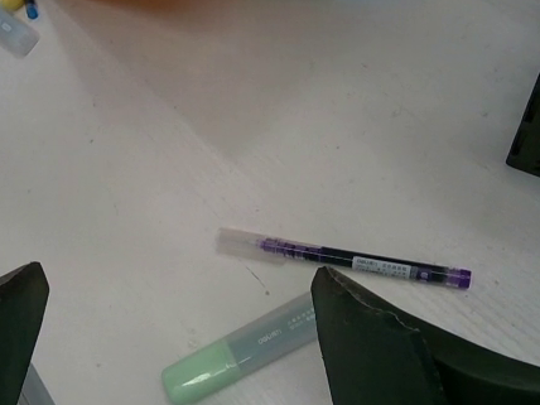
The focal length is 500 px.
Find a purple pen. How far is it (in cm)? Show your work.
Pixel: (343, 256)
Endpoints: (218, 237), (471, 280)
Span in pixels = sqrt((471 - 218)**2 + (280 - 237)**2) = 257 px
True span ~ 14.3 cm
Distance = focal length * true span / span in pixels = 500 * 14.3 / 257 = 27.8 cm
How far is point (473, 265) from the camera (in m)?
0.255
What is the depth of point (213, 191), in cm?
32.8
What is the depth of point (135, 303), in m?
0.326
